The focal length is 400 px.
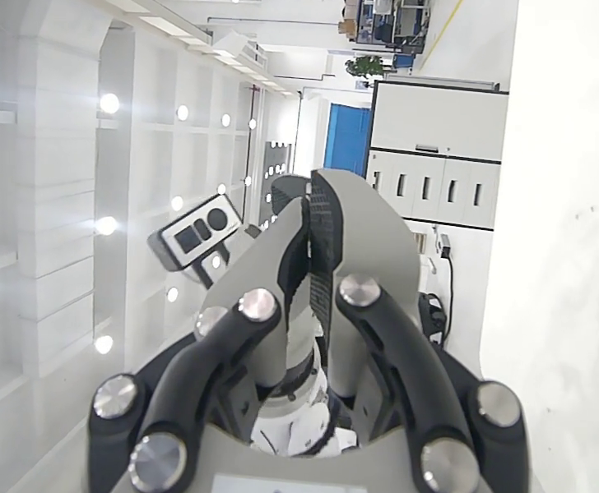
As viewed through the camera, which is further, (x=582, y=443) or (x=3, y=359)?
(x=3, y=359)

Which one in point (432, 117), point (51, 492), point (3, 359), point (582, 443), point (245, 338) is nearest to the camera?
point (245, 338)

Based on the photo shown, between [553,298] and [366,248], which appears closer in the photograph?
[366,248]

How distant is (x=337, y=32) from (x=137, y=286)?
3982 millimetres

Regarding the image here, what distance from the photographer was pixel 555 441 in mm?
336

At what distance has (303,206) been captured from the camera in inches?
4.84

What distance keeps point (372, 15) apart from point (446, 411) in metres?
5.641

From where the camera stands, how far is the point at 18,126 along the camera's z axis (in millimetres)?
3027

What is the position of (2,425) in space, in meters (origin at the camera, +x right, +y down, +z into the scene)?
(-2.539, 1.550, 3.321)

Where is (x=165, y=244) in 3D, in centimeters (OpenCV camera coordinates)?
(-9.7, -0.3, 28.6)

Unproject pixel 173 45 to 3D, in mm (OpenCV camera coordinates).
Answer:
(-1518, -2442, 4409)

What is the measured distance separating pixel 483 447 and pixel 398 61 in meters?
5.930

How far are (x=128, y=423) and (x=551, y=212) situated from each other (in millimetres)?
404

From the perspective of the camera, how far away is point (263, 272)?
0.103 meters

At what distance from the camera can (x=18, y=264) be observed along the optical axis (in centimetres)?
327.3

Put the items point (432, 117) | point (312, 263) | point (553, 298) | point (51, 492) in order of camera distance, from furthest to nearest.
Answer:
point (51, 492)
point (432, 117)
point (553, 298)
point (312, 263)

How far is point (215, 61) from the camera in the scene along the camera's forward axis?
210.86 inches

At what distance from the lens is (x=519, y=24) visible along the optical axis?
0.455 m

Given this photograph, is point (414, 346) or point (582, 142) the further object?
point (582, 142)

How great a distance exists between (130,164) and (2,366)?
2201 mm

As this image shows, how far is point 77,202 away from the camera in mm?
3581

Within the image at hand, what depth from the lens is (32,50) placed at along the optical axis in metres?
2.852

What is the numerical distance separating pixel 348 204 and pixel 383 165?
6.687 feet
